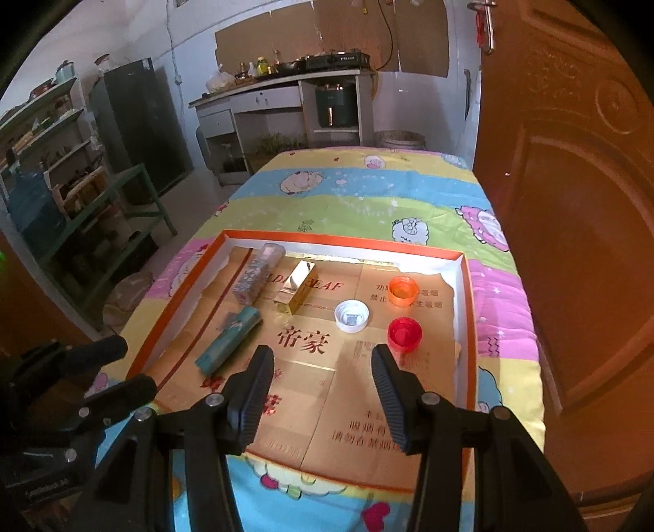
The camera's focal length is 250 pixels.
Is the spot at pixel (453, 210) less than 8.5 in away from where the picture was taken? Nope
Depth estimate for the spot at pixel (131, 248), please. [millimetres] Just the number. 1175
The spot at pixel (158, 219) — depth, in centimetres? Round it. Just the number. 129
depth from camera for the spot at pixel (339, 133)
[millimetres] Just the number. 1322
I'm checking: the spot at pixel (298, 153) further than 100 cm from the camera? Nope
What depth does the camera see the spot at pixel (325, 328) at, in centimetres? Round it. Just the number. 23
